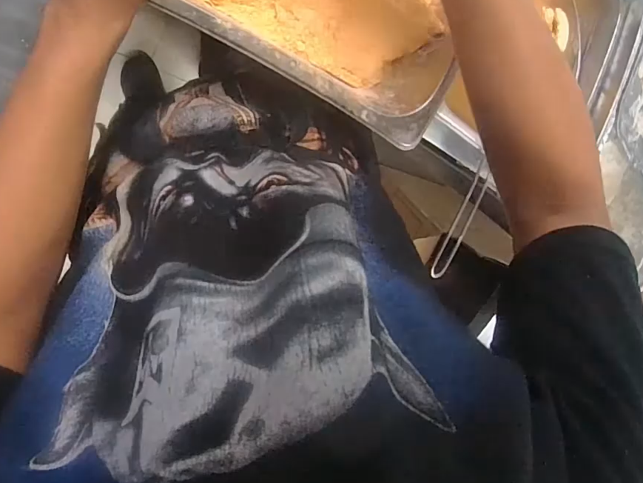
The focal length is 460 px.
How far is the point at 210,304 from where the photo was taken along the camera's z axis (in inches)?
5.87

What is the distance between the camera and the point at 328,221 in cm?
18.9

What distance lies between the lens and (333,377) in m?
0.108

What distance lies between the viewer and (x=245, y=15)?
15.15 inches

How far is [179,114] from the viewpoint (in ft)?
1.140

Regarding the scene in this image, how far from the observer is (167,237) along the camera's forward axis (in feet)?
0.669
